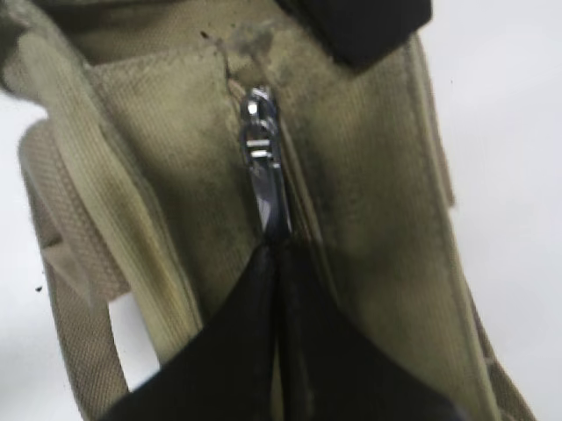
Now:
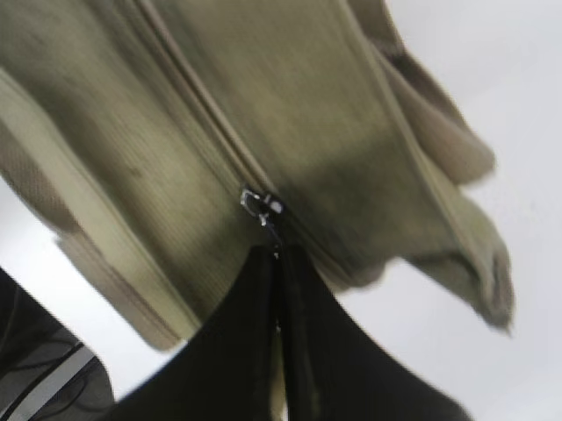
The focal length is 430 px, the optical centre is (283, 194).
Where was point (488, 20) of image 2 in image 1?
[542, 333]
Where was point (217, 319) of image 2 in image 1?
on the gripper
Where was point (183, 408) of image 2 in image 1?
on the gripper
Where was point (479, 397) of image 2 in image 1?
out of view
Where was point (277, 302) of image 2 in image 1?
on the gripper
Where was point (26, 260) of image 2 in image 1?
out of view
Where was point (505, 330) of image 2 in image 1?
out of view
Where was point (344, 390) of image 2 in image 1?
on the gripper
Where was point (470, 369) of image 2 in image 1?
out of view
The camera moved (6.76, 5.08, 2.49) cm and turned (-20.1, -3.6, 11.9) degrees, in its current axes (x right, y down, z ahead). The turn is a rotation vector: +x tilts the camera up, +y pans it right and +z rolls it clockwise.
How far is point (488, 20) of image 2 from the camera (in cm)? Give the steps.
Same point in image 1: (542, 333)
Lens distortion: small
With the camera's turn undone = (542, 333) rotated by (20.1, 3.6, -11.9) degrees = (580, 122)
Shift in y = 122 - 20 = 102 px
Pixels from centre = 122 - 194 = -72 px
Depth = (focal length · move down - pixels from centre · move ahead) / shift = (430 · 5.08 - (-72) · 2.49) / 102 = (2184.4 - (-179.28)) / 102 = 2363.68 / 102 = 23.2 cm
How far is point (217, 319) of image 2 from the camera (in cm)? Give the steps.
Same point in image 1: it moves with the camera, so can't triangulate
Depth by eye ≈ 8.4 cm
